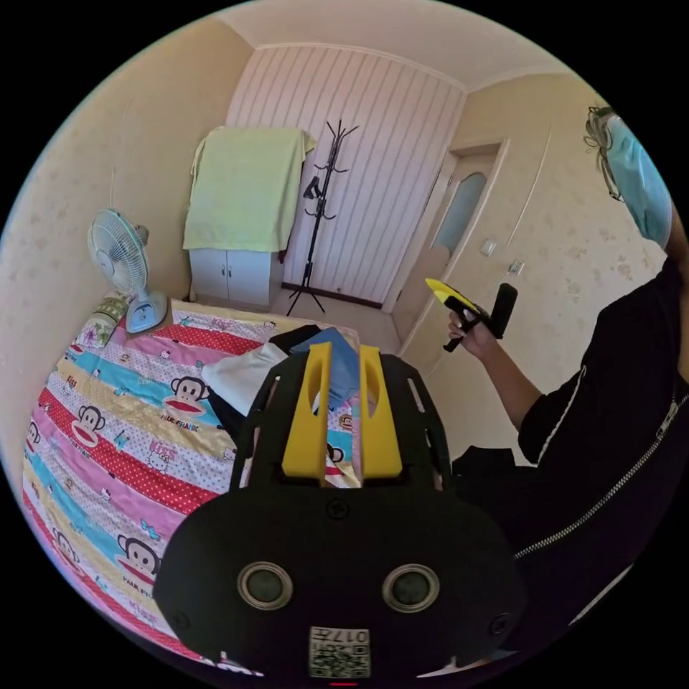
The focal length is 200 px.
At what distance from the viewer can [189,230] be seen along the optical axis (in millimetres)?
1204

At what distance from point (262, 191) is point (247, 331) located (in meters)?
1.100

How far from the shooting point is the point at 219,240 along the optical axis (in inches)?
52.89

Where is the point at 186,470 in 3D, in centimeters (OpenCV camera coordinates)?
(-56.2, 41.3, 50.3)

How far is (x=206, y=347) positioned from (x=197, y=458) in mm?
530

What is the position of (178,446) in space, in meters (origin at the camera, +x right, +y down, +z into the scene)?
(-0.616, 0.345, 0.541)

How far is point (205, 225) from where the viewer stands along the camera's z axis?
1.219 metres

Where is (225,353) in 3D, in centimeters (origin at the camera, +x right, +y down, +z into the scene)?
(-57.4, 0.5, 86.6)

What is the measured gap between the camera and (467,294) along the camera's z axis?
4.303 ft

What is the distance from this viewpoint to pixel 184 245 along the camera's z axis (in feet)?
4.184

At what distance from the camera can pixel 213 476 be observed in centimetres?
53.7

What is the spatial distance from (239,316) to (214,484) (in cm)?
88.3

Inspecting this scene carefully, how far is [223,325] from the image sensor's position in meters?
0.982

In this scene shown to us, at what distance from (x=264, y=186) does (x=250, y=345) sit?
1.223 m

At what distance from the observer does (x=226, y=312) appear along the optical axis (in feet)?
3.439

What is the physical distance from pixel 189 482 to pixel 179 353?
587 mm

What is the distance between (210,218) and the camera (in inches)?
47.17
